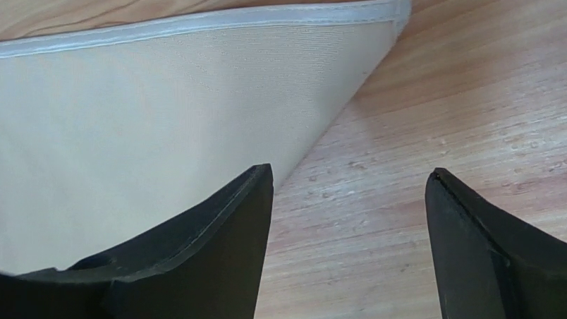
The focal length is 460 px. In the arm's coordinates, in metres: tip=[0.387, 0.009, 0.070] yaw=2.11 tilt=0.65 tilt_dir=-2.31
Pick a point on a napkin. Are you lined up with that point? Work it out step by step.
Napkin: pixel (116, 126)
Spot straight below the gripper: (372, 133)
Offset right in the picture ≈ -0.128 m
Offset up in the picture ≈ -0.004 m
Picture right, in the arm's axes = (cos(yaw), sin(yaw)) = (cos(2.11), sin(2.11)) = (-0.513, 0.858)
Picture up, in the arm's axes = (-sin(yaw), cos(yaw)) = (-0.858, -0.513)
Move = offset right × picture right + offset up × picture up = -0.128 × (-0.513, 0.858) + (-0.004) × (-0.858, -0.513) = (0.069, -0.108) m
Target = tip + move = (0.387, 0.009) + (0.069, -0.108) = (0.456, -0.099) m
Length of the move = √(0.069² + (-0.108)²) = 0.128 m
Lined up (within 0.02 m)? 0.128 ≥ 0.02, so no
